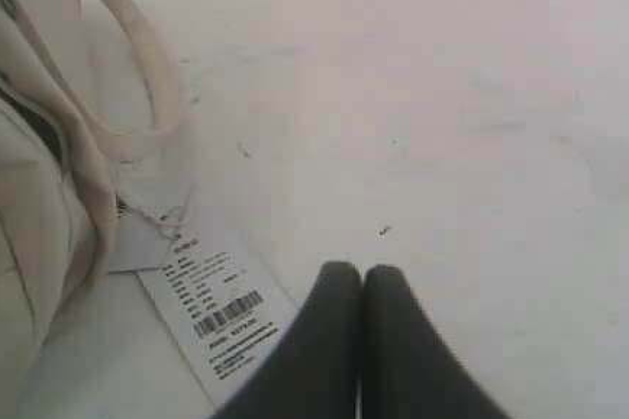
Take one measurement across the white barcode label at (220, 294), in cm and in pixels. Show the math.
Physical size ≈ 5.0 cm
Edges: (174, 338), (258, 259)
Apparent size = √((258 - 174)² + (338 - 259)²) = 115 px
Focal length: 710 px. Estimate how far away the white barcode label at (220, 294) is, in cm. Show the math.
Depth = focal length × physical size / apparent size = 710 × 5.0 / 115 = 30.9 cm
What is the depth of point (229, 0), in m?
0.574
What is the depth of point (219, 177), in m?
0.390
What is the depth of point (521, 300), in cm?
30.9
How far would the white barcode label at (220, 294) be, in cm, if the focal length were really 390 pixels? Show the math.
Depth = focal length × physical size / apparent size = 390 × 5.0 / 115 = 17.0 cm
